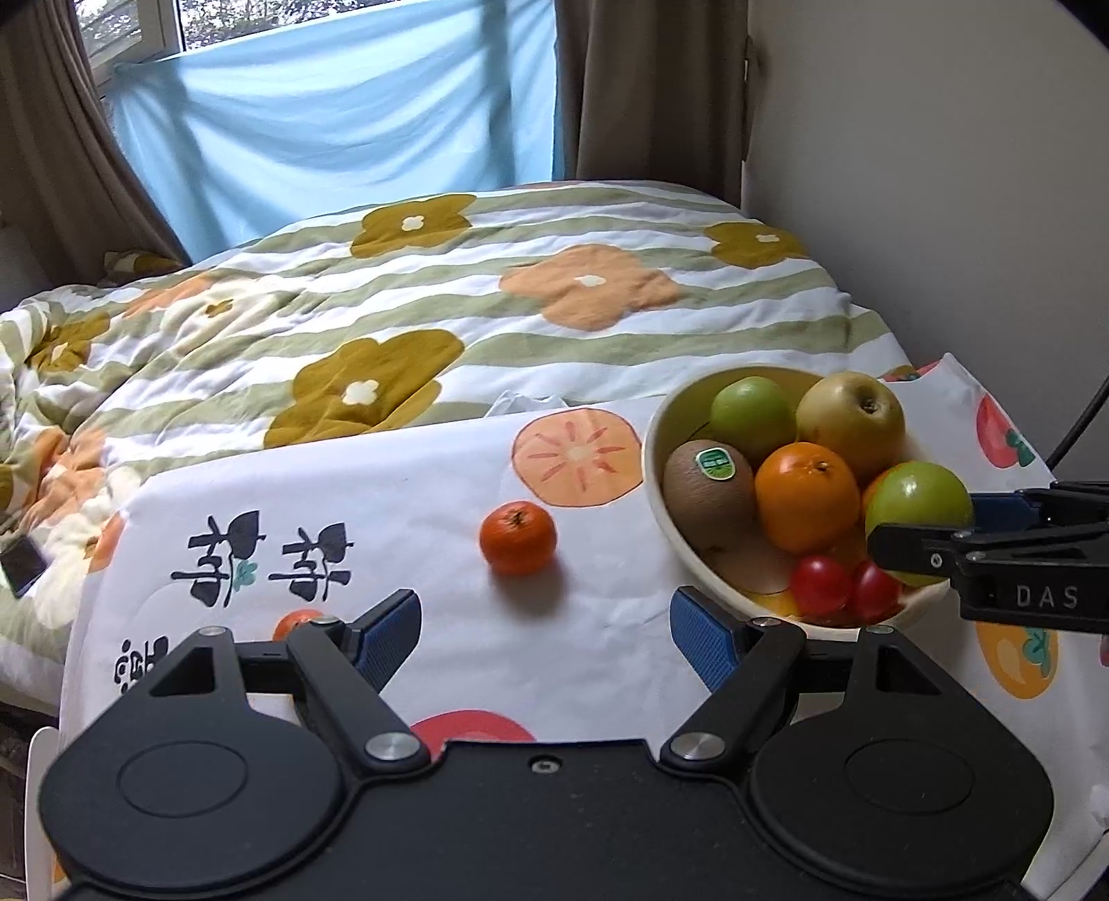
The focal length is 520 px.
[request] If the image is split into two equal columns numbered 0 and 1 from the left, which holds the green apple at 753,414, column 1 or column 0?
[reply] Column 1.
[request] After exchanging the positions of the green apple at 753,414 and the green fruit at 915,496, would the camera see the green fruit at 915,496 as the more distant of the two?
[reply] Yes.
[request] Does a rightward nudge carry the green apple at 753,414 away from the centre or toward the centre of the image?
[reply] Away from the centre.
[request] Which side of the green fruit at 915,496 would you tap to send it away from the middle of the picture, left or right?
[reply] Left.
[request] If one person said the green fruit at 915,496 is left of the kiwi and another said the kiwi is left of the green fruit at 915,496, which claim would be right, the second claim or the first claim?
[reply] The second claim.
